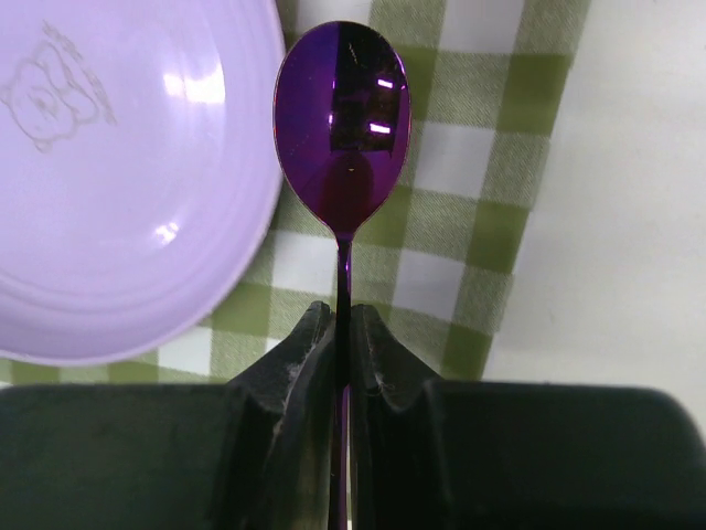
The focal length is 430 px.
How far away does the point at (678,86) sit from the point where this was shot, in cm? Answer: Approximately 14.4 cm
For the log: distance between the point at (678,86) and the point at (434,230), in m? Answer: Approximately 0.094 m
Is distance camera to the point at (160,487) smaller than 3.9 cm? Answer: Yes
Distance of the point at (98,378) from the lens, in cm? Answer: Approximately 20.3 cm
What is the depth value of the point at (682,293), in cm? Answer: Approximately 16.2 cm
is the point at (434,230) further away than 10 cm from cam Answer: Yes
